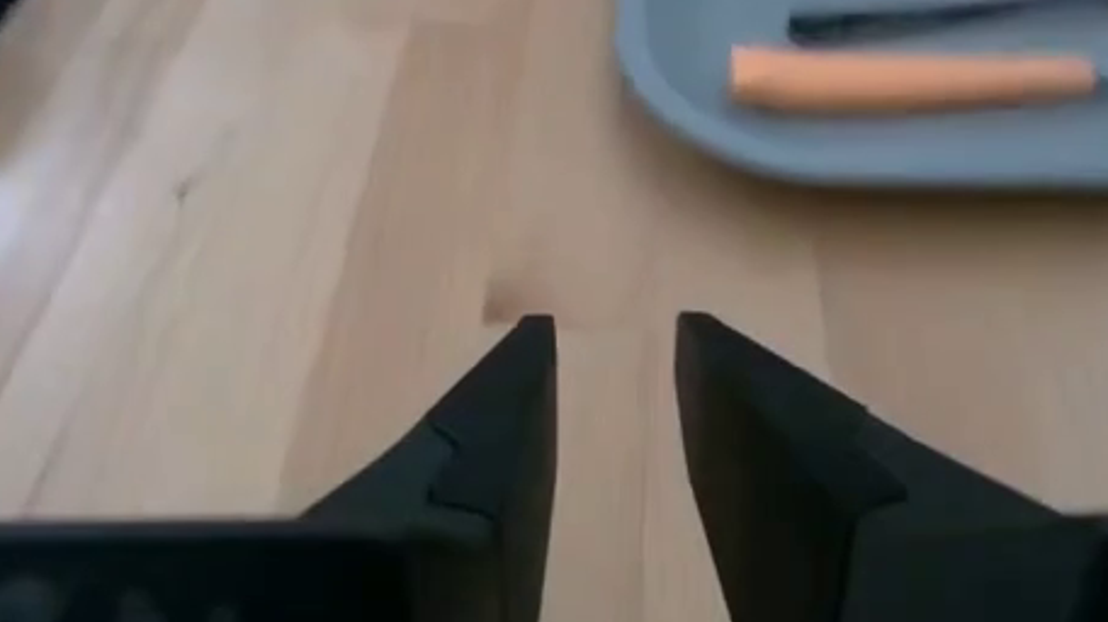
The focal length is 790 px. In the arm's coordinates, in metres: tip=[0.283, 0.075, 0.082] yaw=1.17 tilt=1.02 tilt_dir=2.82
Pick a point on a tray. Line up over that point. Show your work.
Tray: at (703, 74)
Going straight down, the gripper lands at: (651, 561)
Error right in the image ≈ 0.031 m
Error up in the image ≈ 0.161 m
Image right, in the arm's axes = (cos(yaw), sin(yaw)) = (cos(1.17), sin(1.17)) = (0.390, 0.921)
Image up, in the arm's axes = (-sin(yaw), cos(yaw)) = (-0.921, 0.390)
Move = error right × image right + error up × image up = 0.031 × (0.390, 0.921) + 0.161 × (-0.921, 0.390) = (-0.136, 0.091) m
Target = tip + move = (0.283, 0.075) + (-0.136, 0.091) = (0.147, 0.166) m
Length of the move = √((-0.136)² + 0.091²) = 0.164 m
Lined up already (within 0.02 m)? 0.164 ≥ 0.02, so no
